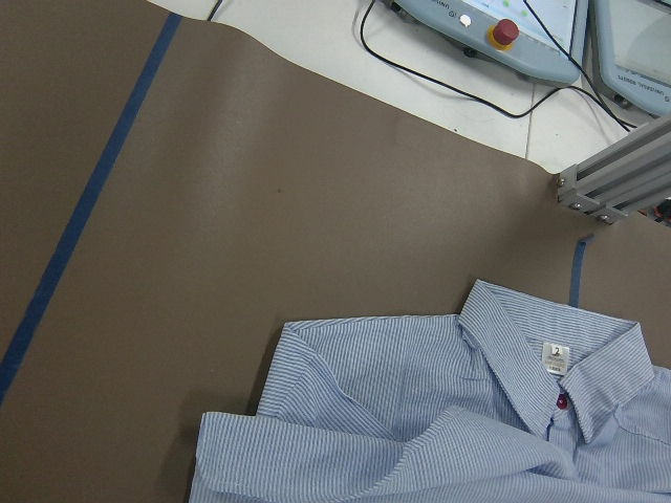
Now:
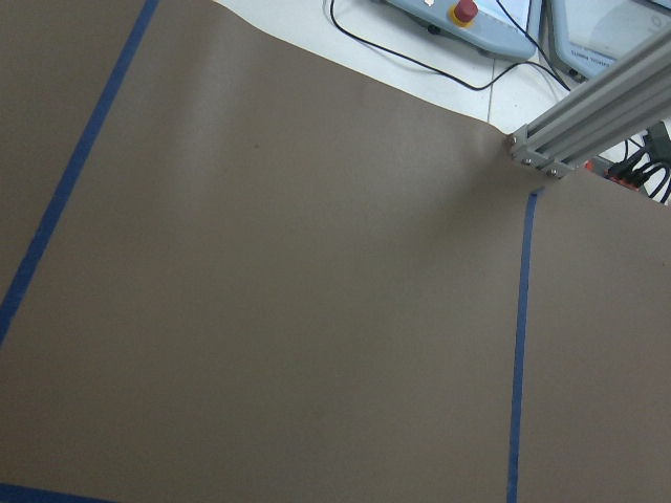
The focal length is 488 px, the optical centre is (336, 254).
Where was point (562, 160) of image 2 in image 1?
[614, 206]
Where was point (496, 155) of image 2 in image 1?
[541, 198]
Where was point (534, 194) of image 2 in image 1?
[582, 242]
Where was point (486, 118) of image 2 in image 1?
[526, 150]
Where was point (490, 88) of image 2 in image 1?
[529, 115]
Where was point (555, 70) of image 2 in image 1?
[599, 96]
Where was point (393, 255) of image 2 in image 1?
[427, 313]
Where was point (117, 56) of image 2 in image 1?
[130, 91]
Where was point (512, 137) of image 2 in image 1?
[559, 178]
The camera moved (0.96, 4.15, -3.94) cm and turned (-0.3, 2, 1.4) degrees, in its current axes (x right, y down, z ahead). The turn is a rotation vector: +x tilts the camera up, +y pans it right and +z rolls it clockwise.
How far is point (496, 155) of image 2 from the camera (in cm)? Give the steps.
Same point in image 1: (541, 198)
Lens distortion: small
Corrected for the turn = (541, 198) rotated by (0.3, -2, -1.4) degrees = (520, 191)
Parallax in y = 191 - 155 = 36 px
Pixels from centre = 191 - 254 = -63 px
Depth = (focal length * move down - pixels from centre * move ahead) / parallax = (488 * 4.15 - (-63) * (-3.94)) / 36 = (2025.2 - 248.22) / 36 = 1776.98 / 36 = 49.4 cm
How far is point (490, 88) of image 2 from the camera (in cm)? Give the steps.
Same point in image 1: (529, 115)
Lens distortion: small
Corrected for the turn = (529, 115) rotated by (0.3, -2, -1.4) degrees = (506, 110)
Parallax in y = 110 - 88 = 22 px
Pixels from centre = 110 - 254 = -144 px
Depth = (focal length * move down - pixels from centre * move ahead) / parallax = (488 * 4.15 - (-144) * (-3.94)) / 22 = (2025.2 - 567.36) / 22 = 1457.84 / 22 = 66.3 cm
